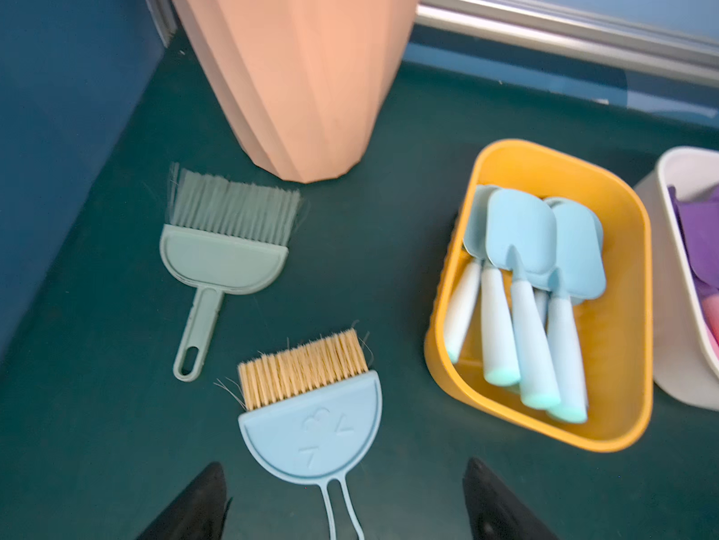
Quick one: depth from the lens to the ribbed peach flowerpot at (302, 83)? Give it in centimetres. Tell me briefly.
Looks like 22.0cm.

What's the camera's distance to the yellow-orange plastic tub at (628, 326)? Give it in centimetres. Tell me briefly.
Close to 25.4cm.

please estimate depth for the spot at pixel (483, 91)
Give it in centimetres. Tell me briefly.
Roughly 41.3cm.

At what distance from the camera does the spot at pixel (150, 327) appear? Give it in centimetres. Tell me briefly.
Roughly 25.6cm from the viewpoint.

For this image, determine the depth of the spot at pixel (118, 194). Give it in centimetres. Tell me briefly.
About 29.7cm from the camera.

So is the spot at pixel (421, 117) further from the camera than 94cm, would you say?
no

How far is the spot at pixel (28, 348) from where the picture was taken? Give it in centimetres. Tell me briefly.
Somewhere near 23.9cm.

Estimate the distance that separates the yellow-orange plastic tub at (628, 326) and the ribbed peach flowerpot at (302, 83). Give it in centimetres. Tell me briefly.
Straight line: 31.1cm.

